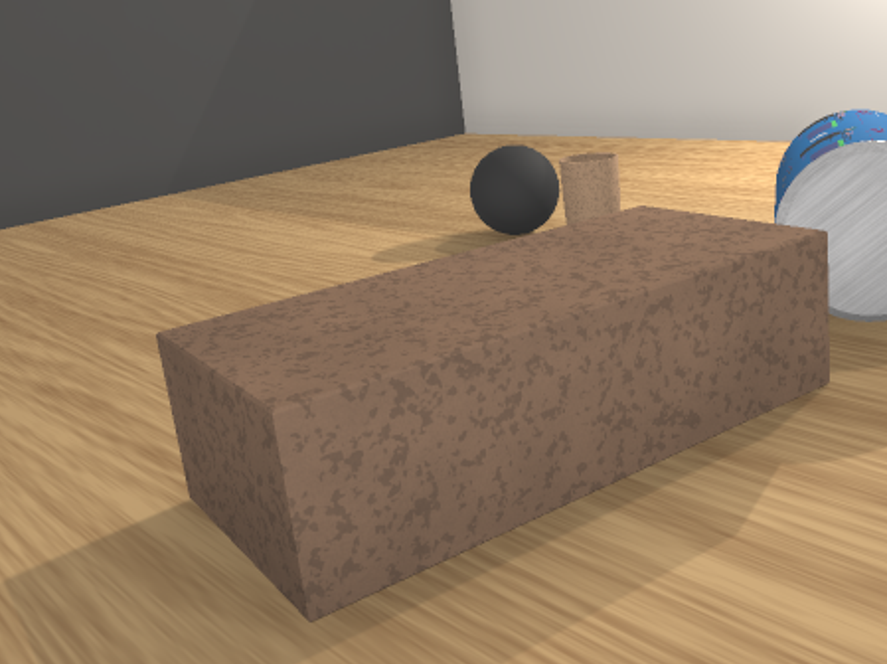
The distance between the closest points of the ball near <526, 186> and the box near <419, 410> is 7.7in.
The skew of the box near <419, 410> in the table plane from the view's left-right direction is 32°.
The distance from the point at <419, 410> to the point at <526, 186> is 14.1in.
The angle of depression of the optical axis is 18°.
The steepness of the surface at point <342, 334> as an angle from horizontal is 0°.
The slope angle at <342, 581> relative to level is 90°.
